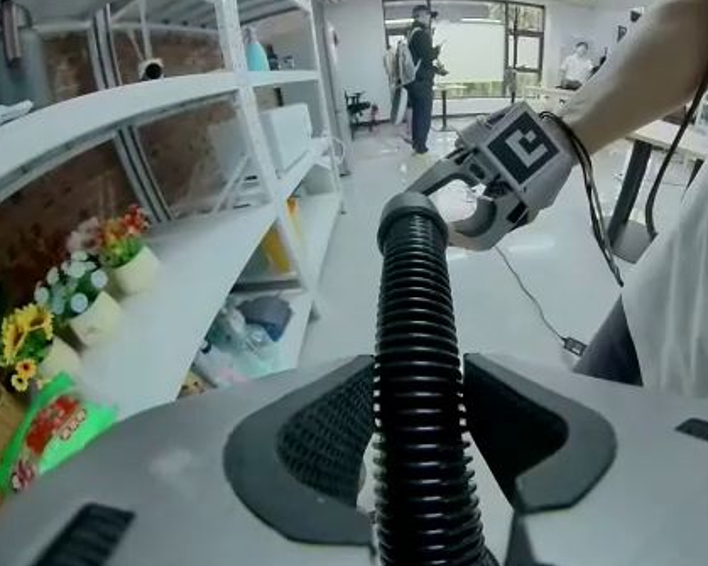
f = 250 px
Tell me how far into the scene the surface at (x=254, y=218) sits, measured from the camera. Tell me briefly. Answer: Roughly 0.791 meters.
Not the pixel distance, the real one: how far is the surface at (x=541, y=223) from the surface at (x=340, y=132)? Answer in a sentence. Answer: They're about 1.992 meters apart.
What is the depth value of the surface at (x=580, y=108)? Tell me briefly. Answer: Roughly 0.130 meters.
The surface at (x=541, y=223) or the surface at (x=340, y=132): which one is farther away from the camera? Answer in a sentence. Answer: The surface at (x=340, y=132), it's more distant.
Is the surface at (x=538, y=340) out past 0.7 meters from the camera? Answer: yes
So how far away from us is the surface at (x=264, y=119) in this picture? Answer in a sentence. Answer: It's 0.847 meters away.
